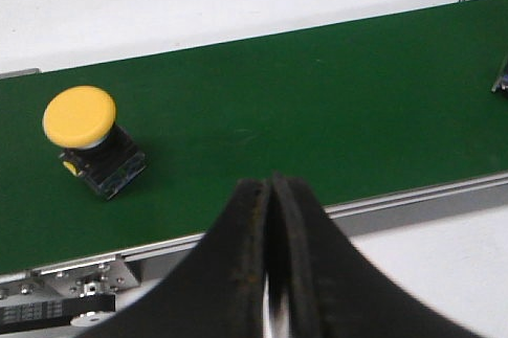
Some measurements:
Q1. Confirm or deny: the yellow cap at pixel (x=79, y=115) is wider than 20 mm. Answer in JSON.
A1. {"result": true}

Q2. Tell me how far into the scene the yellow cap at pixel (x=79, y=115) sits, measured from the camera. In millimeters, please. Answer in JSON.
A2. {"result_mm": 289}

